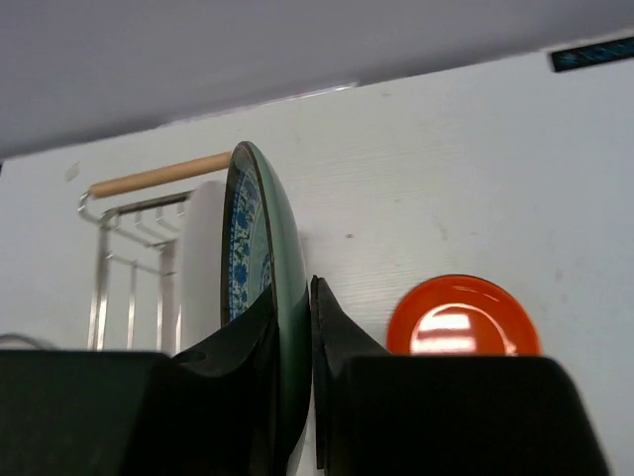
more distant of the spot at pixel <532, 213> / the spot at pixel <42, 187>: spot at pixel <42, 187>
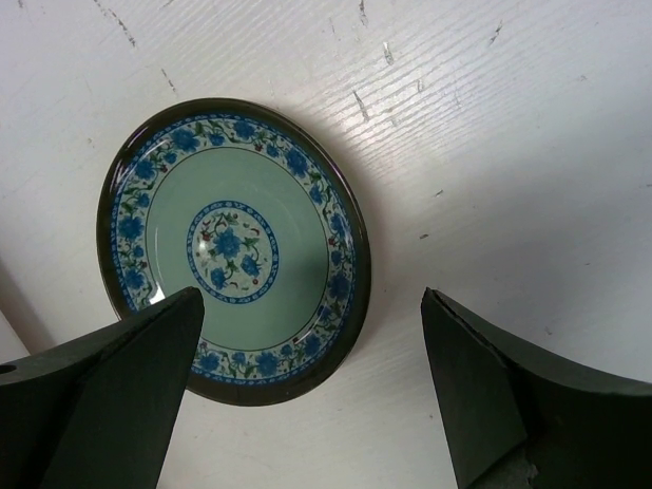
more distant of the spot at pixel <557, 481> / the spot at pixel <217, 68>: spot at pixel <217, 68>
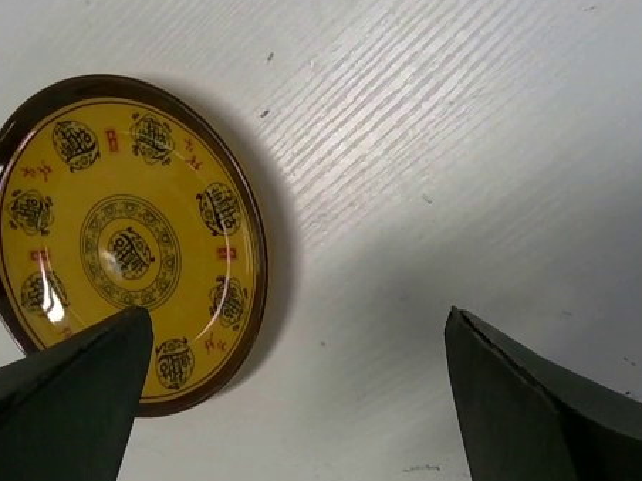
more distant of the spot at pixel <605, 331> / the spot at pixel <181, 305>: spot at pixel <181, 305>
